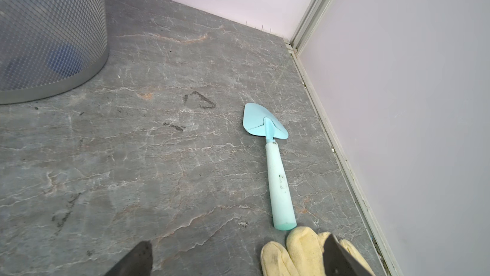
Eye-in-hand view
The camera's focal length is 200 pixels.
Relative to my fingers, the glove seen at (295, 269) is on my right.
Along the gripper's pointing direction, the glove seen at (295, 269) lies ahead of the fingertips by 6 cm.
